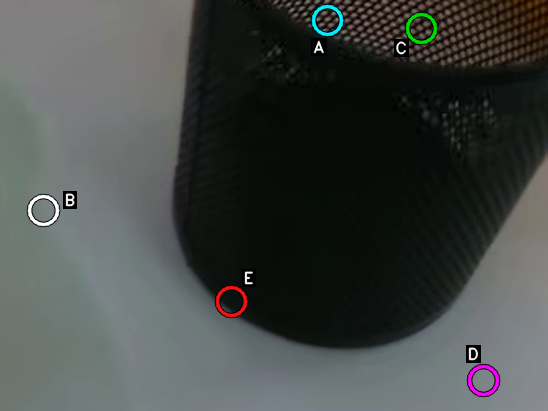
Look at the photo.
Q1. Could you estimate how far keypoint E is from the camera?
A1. The camera is 9.4 in from keypoint E.

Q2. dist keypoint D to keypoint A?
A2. Approximately 3.7 in.

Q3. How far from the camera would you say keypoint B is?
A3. Somewhere near 9.8 in.

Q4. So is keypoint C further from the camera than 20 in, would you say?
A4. No.

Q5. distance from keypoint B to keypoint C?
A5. About 4.1 in.

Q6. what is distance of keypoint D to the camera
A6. The depth is 9.6 in.

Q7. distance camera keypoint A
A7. I'd estimate 9.5 in.

